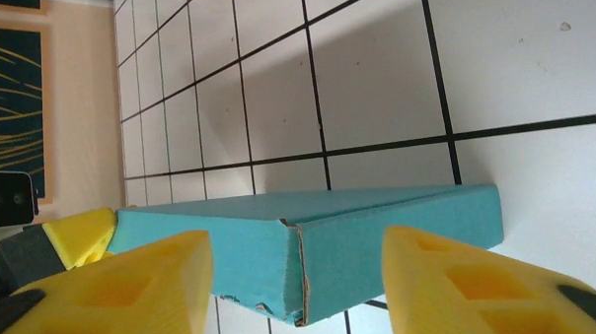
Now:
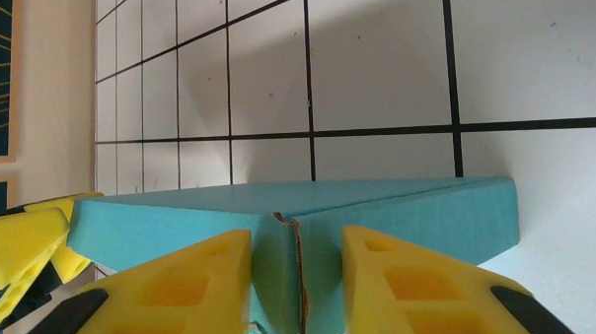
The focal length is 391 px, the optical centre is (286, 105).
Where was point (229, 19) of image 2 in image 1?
[241, 54]
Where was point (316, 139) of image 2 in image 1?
[329, 158]
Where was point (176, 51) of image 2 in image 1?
[194, 87]
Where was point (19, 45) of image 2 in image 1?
[49, 94]
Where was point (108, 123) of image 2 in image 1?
[135, 159]
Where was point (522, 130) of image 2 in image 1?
[506, 134]
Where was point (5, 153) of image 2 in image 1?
[42, 195]
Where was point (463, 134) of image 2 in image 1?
[456, 143]
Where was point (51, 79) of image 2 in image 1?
[80, 122]
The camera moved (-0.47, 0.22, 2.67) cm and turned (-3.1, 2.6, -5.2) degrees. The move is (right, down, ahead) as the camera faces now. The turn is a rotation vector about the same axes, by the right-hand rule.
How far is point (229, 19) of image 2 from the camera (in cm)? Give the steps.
Match in image 1: (241, 54)
Lens distortion: small
Without the rotation = (241, 54) rotated by (3.1, -2.6, 5.2) degrees = (228, 27)
Shift in y = 27 - 19 = 8 px, too small to triangulate
Estimated depth ≈ 34.4 cm
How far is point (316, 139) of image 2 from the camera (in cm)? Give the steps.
Match in image 1: (329, 158)
Lens distortion: small
Without the rotation = (329, 158) rotated by (3.1, -2.6, 5.2) degrees = (307, 139)
Shift in x = 307 - 316 = -9 px, too small to triangulate
Estimated depth ≈ 26.0 cm
